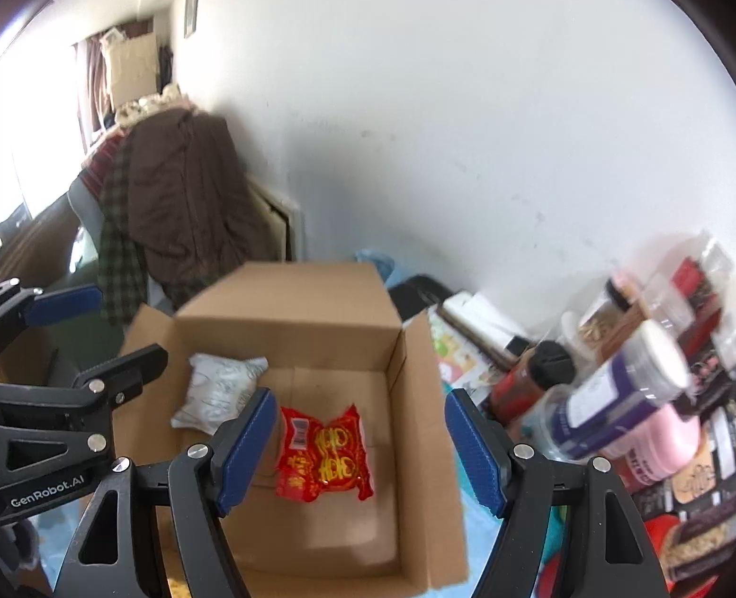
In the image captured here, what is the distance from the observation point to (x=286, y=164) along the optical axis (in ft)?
2.434

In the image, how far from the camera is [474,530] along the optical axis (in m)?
0.214

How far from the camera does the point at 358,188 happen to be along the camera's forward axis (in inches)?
22.44

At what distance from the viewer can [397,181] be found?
48.7 cm

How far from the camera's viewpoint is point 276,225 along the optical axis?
862 millimetres

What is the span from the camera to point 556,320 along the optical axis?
351 mm

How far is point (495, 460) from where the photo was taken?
2.60 inches

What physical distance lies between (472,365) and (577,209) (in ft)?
0.818

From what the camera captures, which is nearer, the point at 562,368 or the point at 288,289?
the point at 562,368

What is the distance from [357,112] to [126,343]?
522 mm

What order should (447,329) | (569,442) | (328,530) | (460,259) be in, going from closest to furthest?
(569,442) → (328,530) → (447,329) → (460,259)

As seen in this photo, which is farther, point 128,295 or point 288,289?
point 128,295

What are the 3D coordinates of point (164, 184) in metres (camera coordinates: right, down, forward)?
(-0.471, -0.275, 0.519)

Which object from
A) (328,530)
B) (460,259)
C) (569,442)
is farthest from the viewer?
(460,259)

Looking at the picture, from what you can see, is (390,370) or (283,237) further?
(283,237)

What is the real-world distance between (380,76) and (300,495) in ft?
1.932

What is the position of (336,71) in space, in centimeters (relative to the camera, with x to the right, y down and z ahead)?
(-6.0, -45.9, 45.4)

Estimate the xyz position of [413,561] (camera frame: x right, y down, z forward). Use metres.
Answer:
(0.037, 0.204, 0.157)

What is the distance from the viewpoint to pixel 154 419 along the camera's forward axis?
197 millimetres

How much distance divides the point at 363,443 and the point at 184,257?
64.5cm

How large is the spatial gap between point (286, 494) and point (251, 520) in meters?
0.061

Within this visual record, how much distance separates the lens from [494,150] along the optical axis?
0.329 metres

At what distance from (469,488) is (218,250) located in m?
0.761
